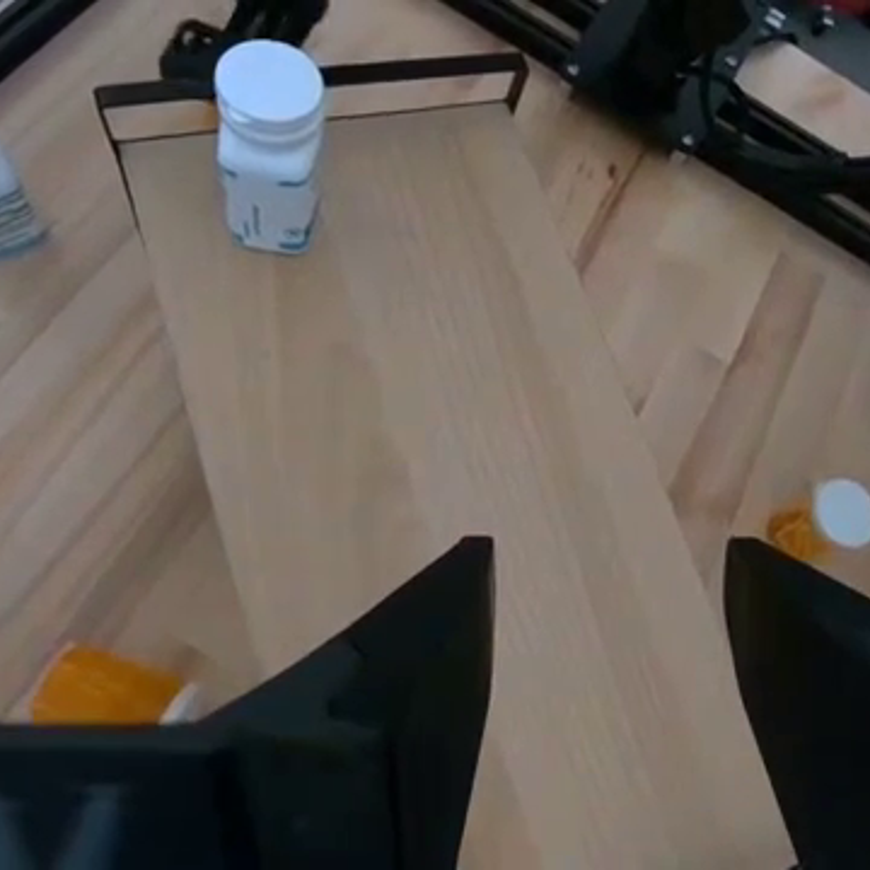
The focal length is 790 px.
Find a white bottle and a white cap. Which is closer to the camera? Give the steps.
White bottle: at (269, 93), depth ~ 29.3 cm
White cap: at (844, 503), depth ~ 49.9 cm
Comparison: 29.3 < 49.9
Answer: white bottle
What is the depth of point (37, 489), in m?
0.436
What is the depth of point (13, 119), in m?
0.502
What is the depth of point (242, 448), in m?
0.330
